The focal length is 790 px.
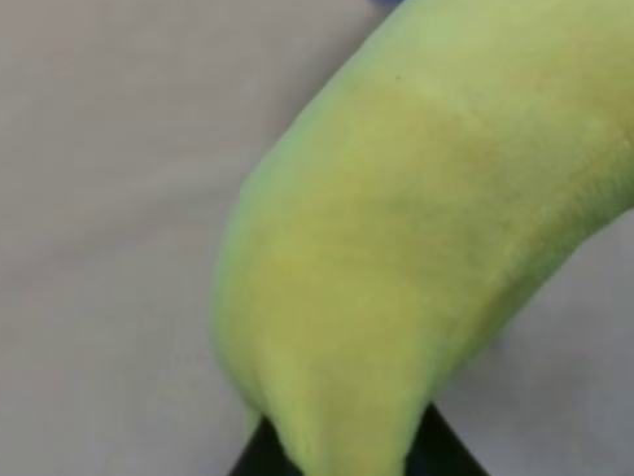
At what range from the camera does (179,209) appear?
0.381 m

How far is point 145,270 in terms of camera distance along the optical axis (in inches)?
15.18

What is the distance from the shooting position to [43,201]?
408mm

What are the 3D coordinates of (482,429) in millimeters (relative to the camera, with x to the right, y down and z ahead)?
(69, 80, 327)

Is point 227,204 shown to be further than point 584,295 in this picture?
Yes

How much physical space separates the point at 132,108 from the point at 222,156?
0.055m

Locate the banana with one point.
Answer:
(453, 201)

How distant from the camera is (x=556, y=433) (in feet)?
1.039

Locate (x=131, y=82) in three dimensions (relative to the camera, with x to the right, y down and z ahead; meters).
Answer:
(-0.091, -0.076, 0.394)

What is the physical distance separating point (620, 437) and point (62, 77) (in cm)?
31.1

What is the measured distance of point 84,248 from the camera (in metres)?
0.398

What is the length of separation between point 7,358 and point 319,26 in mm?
229

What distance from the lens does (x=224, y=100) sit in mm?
376

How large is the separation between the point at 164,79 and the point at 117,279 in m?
0.100

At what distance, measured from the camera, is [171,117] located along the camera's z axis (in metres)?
0.385

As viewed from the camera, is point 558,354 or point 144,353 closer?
point 558,354

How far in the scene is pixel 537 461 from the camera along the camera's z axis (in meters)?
0.319
